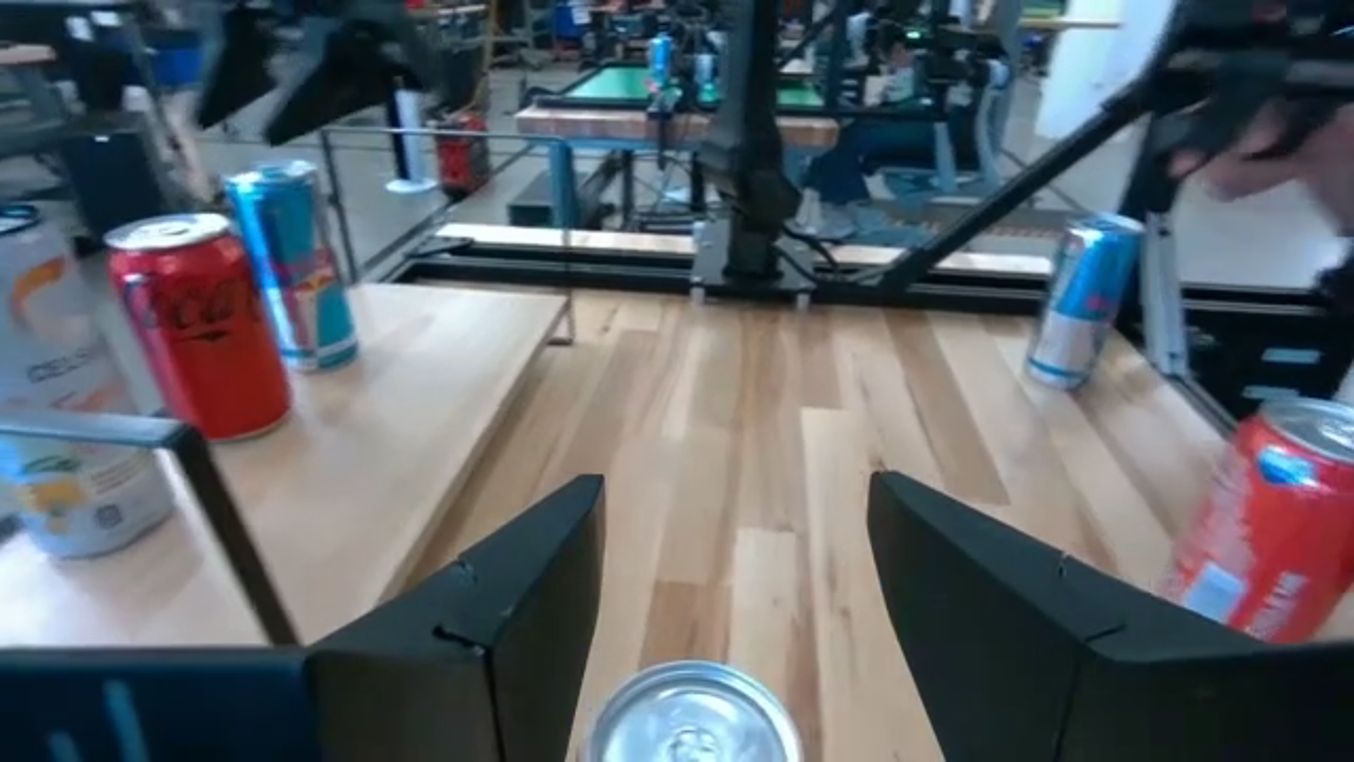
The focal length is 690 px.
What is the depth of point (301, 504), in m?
0.361
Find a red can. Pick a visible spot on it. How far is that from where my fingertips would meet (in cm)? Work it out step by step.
Where the fingertips would meet: at (745, 507), depth ≈ 11.0 cm
Red can: at (185, 286), depth ≈ 35.0 cm
Forward = object depth - fingertip depth = 35.0 - 11.0 = 24.0 cm
Right of the fingertips ≈ -26.6 cm
Down from the fingertips ≈ -7.1 cm
Distance = √(forward² + right² + down²) = √(24.0² + (-26.6)² + (-7.1)²) = 36.5 cm
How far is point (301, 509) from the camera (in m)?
0.360
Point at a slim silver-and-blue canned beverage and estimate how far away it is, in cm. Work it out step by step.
Position in the image: (276, 191)
Opposite edges: (267, 167), (328, 367)
Size in the image = √((328 - 267)² + (367 - 167)²) = 209 px
Physical size ≈ 13.7 cm
Depth = focal length × physical size / size in the image = 690 × 13.7 / 209 = 45.2 cm
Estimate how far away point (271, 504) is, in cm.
36.1
